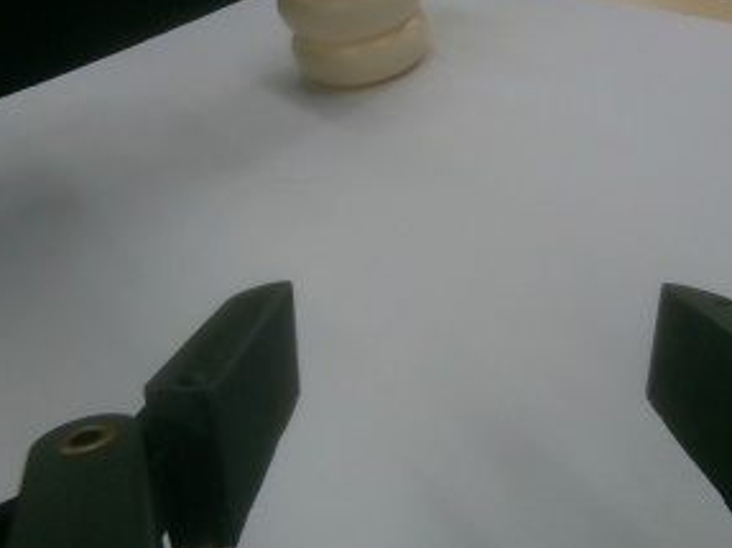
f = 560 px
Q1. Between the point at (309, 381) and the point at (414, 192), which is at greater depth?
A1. the point at (414, 192)

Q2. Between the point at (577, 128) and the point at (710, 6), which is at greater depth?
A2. the point at (710, 6)

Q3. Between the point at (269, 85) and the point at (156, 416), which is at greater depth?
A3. the point at (269, 85)

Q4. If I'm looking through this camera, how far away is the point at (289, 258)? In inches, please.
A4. 11.4 in

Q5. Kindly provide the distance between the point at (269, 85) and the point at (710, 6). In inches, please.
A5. 14.5 in

